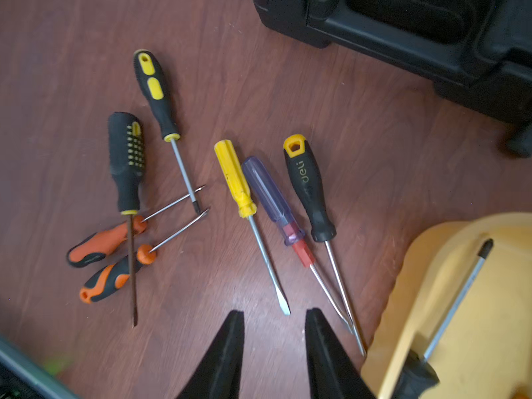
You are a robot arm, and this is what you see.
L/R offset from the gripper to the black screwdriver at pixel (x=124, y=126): left: 5.9 in
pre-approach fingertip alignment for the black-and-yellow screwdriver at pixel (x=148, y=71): left: 4.9 in, then up: 3.6 in
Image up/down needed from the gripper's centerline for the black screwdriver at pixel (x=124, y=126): up
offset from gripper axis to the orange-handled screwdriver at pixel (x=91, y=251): left: 7.4 in, then down: 2.3 in
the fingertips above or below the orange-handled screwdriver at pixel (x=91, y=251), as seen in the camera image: below
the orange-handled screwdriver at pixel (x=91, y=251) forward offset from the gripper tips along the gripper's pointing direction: 4.4 in
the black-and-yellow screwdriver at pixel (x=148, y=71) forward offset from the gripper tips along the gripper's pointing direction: 6.9 in
